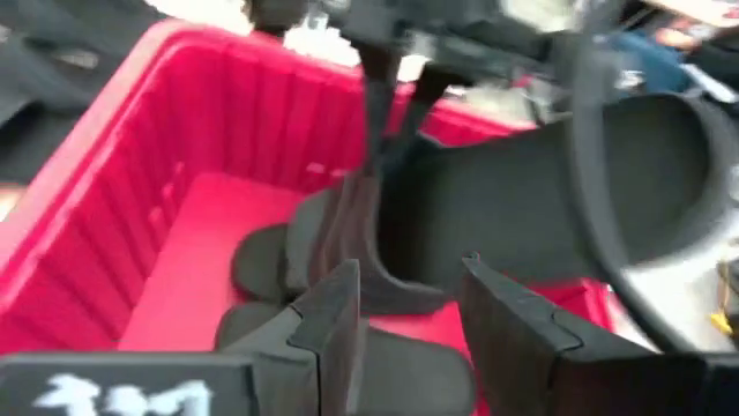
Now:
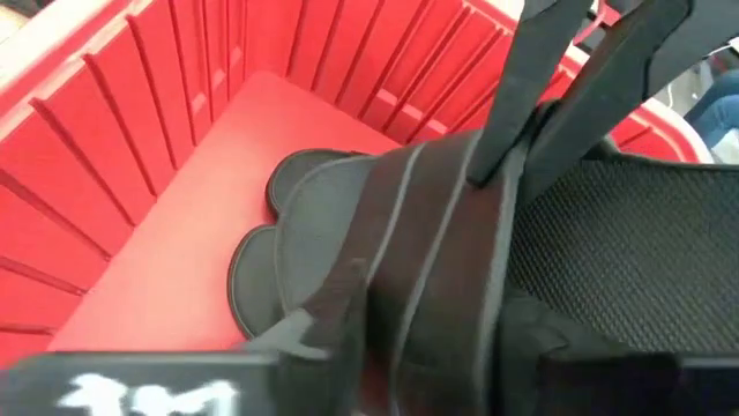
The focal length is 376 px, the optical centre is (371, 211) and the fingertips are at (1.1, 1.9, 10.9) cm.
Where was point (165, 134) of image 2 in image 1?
[133, 249]
